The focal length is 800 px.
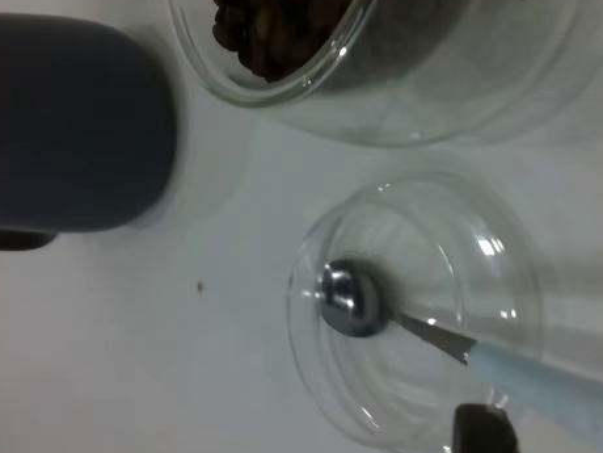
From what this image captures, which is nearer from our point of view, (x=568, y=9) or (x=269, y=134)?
(x=568, y=9)

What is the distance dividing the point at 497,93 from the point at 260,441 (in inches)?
6.81

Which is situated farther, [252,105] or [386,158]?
[386,158]

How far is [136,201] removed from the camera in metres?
0.364

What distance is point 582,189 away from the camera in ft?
0.699

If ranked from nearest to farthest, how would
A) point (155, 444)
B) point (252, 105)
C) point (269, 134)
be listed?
1. point (252, 105)
2. point (269, 134)
3. point (155, 444)

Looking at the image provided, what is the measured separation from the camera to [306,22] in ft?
0.659

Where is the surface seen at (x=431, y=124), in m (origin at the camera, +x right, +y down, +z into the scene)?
(0.041, -0.033, 0.253)

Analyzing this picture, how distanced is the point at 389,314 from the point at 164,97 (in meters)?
0.157

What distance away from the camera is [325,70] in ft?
0.603

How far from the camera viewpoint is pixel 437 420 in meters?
0.253

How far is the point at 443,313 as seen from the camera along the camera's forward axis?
0.250m

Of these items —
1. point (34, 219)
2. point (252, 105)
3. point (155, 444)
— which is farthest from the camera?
point (155, 444)

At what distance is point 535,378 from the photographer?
0.180 meters

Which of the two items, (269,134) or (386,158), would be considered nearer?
(386,158)

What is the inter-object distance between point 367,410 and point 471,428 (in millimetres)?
169

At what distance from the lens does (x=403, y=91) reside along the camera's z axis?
26.1 cm

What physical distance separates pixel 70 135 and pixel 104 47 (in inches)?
1.78

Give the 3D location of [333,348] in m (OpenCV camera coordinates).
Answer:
(0.012, 0.045, 0.289)

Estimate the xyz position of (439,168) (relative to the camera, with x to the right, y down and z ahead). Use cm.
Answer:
(4.4, -1.8, 25.0)

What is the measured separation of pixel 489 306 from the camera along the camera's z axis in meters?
0.237

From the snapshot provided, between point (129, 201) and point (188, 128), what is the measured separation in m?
0.042

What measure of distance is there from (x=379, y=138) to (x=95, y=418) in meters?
0.254
